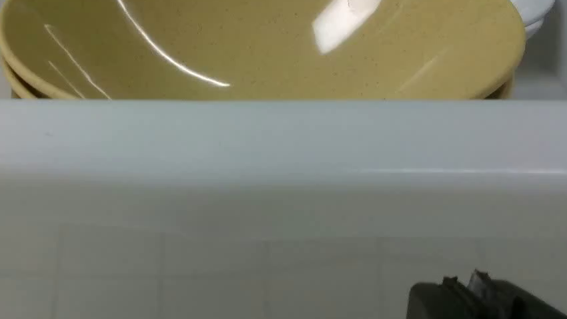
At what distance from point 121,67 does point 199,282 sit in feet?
0.528

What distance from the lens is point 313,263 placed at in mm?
179

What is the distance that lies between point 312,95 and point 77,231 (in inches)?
7.52

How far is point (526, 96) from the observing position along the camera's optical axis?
44.6cm

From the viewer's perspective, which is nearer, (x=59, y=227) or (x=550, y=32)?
(x=59, y=227)

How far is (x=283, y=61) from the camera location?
346 millimetres

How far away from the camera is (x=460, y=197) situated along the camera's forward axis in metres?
0.132

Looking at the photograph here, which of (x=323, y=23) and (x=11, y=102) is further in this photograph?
(x=323, y=23)

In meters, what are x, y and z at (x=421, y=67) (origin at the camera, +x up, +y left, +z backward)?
(0.045, -0.067, -0.305)

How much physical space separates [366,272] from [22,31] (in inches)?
6.87

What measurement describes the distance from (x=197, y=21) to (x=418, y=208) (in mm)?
241

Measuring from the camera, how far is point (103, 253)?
176 millimetres

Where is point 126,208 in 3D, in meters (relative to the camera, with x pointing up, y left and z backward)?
(-0.011, 0.034, -0.128)

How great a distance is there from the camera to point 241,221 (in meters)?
0.130

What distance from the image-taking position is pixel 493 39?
27.0 cm

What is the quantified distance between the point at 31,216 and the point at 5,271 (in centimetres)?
6.6

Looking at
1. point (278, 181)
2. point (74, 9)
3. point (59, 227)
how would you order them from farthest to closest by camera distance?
point (74, 9) → point (59, 227) → point (278, 181)

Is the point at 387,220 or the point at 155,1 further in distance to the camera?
the point at 155,1

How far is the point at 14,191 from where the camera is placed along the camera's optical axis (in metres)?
0.126

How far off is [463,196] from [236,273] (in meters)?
0.079

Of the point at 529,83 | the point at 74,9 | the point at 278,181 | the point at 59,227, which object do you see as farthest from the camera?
the point at 529,83

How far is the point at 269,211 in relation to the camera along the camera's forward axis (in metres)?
0.129

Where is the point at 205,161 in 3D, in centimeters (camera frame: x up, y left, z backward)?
(0.0, 1.7, -12.7)
